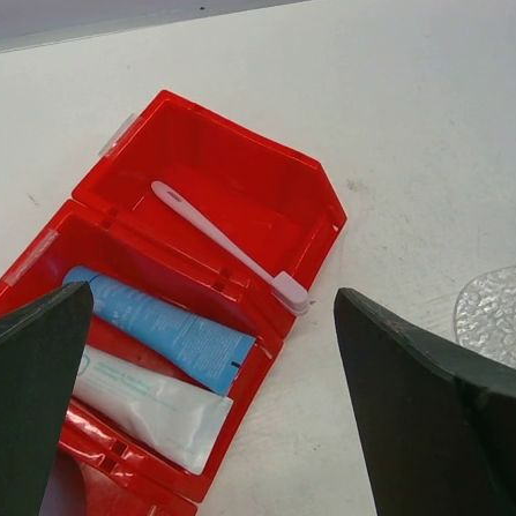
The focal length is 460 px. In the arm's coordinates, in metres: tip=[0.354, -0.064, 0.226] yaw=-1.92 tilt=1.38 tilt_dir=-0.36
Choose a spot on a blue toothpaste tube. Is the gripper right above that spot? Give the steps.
Blue toothpaste tube: at (207, 349)
Going straight down, the gripper lands at: (204, 389)
Gap right in the image ≈ 0.001 m
Gap up in the image ≈ 0.026 m
Image right, in the arm's axes = (cos(yaw), sin(yaw)) = (cos(-1.92), sin(-1.92)) = (-0.342, -0.940)
Image up, in the arm's axes = (-sin(yaw), cos(yaw)) = (0.940, -0.342)
Move = gap right × image right + gap up × image up = 0.001 × (-0.342, -0.940) + 0.026 × (0.940, -0.342) = (0.024, -0.010) m
Goal = tip + move = (0.354, -0.064) + (0.024, -0.010) = (0.378, -0.074) m
Length of the move = √(0.024² + (-0.010)²) = 0.026 m
Lined up (within 0.02 m)? 0.026 ≥ 0.02, so no
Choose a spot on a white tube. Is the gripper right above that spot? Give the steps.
White tube: at (167, 412)
Going straight down, the gripper lands at: (204, 389)
Gap right in the image ≈ -0.022 m
Gap up in the image ≈ -0.015 m
Image right, in the arm's axes = (cos(yaw), sin(yaw)) = (cos(-1.92), sin(-1.92)) = (-0.342, -0.940)
Image up, in the arm's axes = (-sin(yaw), cos(yaw)) = (0.940, -0.342)
Move = gap right × image right + gap up × image up = -0.022 × (-0.342, -0.940) + (-0.015) × (0.940, -0.342) = (-0.007, 0.026) m
Goal = tip + move = (0.354, -0.064) + (-0.007, 0.026) = (0.347, -0.038) m
Length of the move = √((-0.007)² + 0.026²) = 0.027 m
Lined up (within 0.02 m)? 0.027 ≥ 0.02, so no
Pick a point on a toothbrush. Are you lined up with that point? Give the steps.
Toothbrush: at (293, 296)
Going straight down, the gripper lands at: (204, 389)
Gap right in the image ≈ 0.056 m
Gap up in the image ≈ 0.056 m
Image right, in the arm's axes = (cos(yaw), sin(yaw)) = (cos(-1.92), sin(-1.92)) = (-0.342, -0.940)
Image up, in the arm's axes = (-sin(yaw), cos(yaw)) = (0.940, -0.342)
Move = gap right × image right + gap up × image up = 0.056 × (-0.342, -0.940) + 0.056 × (0.940, -0.342) = (0.033, -0.072) m
Goal = tip + move = (0.354, -0.064) + (0.033, -0.072) = (0.387, -0.136) m
Length of the move = √(0.033² + (-0.072)²) = 0.079 m
Lined up (within 0.02 m)? 0.079 ≥ 0.02, so no
